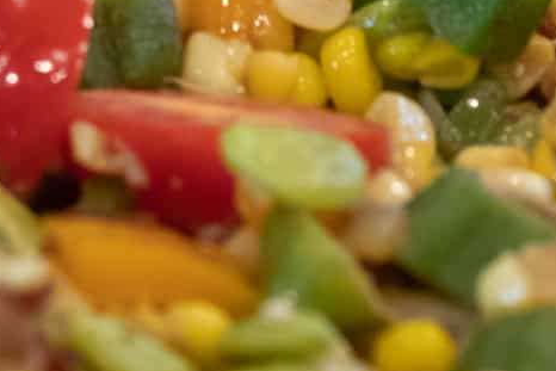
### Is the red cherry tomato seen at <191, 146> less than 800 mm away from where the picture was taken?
yes

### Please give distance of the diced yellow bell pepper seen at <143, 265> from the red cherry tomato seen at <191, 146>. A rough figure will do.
About 13 mm apart.

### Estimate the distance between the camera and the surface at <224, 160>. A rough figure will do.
Maybe 347 mm.

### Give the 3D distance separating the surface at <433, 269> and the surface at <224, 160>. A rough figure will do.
roughly 21 mm

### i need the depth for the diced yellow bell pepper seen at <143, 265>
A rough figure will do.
The diced yellow bell pepper seen at <143, 265> sits about 342 mm away.

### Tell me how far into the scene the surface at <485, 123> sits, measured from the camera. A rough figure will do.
The surface at <485, 123> sits about 378 mm away.

